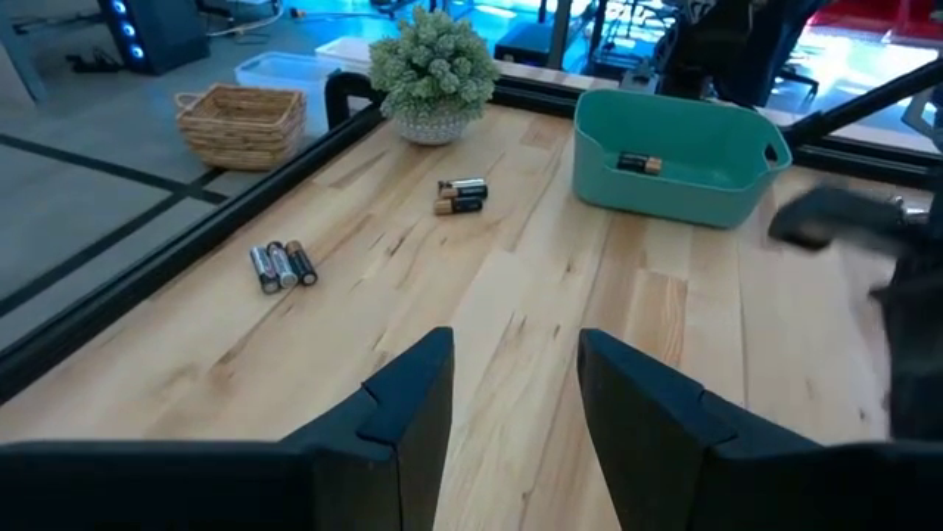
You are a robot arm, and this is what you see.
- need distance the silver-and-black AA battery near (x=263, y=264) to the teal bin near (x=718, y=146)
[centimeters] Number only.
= 50.3
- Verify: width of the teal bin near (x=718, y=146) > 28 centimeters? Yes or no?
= no
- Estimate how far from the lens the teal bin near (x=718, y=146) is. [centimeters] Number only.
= 55.0
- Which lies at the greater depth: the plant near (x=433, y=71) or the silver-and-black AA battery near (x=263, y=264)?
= plant
